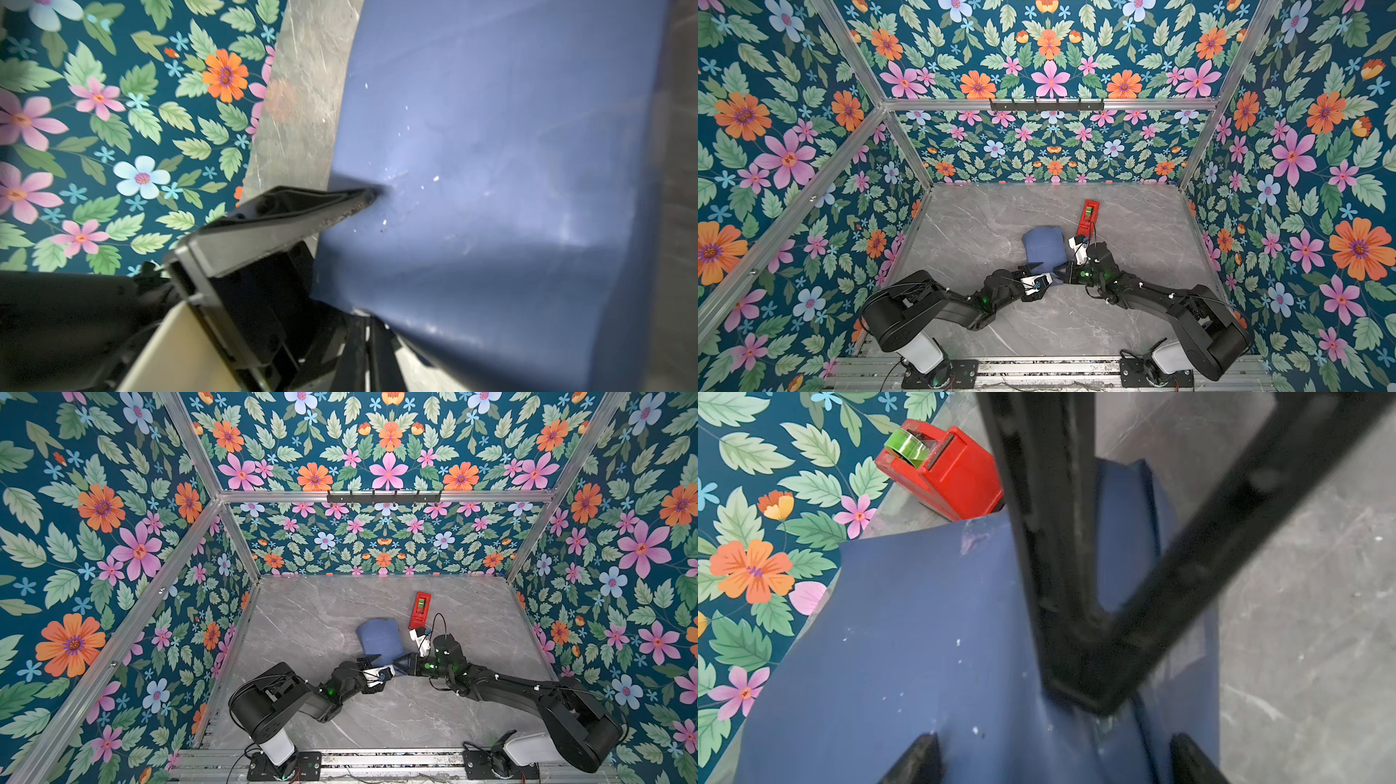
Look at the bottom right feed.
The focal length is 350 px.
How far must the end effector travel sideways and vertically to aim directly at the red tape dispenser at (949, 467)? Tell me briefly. Shift 3 in to the left and 1 in up.
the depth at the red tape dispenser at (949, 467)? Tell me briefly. 11 in, roughly.
